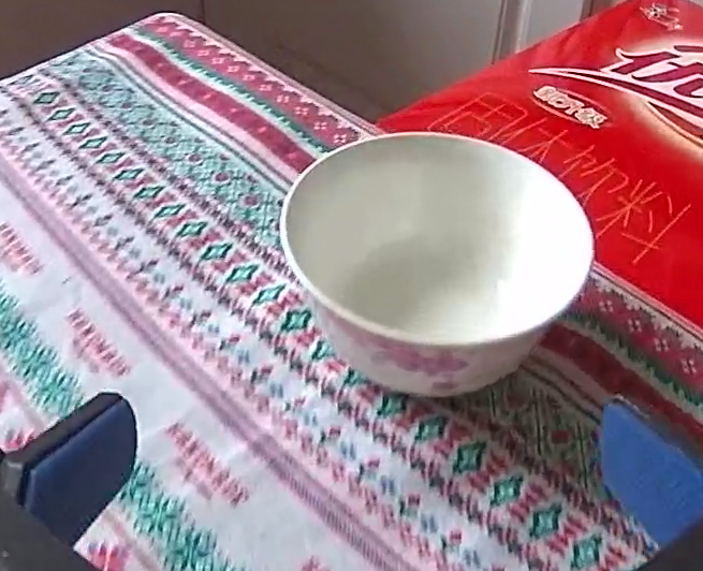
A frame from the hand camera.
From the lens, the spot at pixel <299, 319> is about 12.4 inches away.
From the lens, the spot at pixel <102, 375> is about 11.4 inches away.
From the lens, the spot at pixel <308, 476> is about 10.4 inches away.
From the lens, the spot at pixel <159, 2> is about 44.1 inches away.
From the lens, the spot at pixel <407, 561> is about 9.6 inches away.
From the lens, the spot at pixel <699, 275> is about 14.0 inches away.
